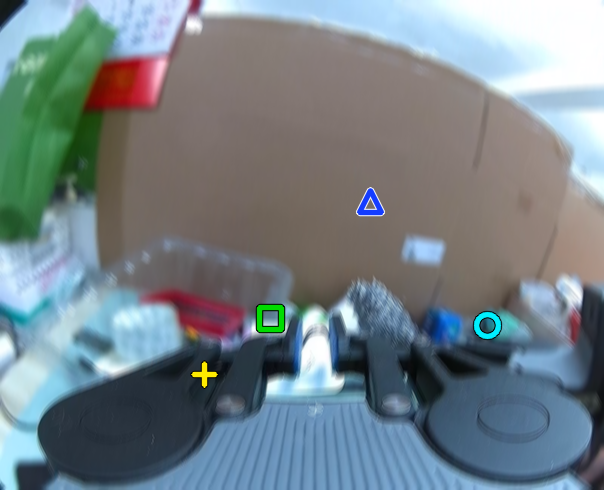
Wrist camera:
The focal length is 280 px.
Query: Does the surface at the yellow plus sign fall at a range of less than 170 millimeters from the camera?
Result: Yes
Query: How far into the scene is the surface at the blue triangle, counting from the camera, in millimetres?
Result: ~447 millimeters
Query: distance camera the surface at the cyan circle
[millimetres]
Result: ~528 millimeters
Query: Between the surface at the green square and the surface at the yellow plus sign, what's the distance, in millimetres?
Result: ~393 millimeters
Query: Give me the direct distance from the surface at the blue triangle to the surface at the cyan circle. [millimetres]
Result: ~392 millimeters
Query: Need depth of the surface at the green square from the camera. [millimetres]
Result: ~462 millimeters
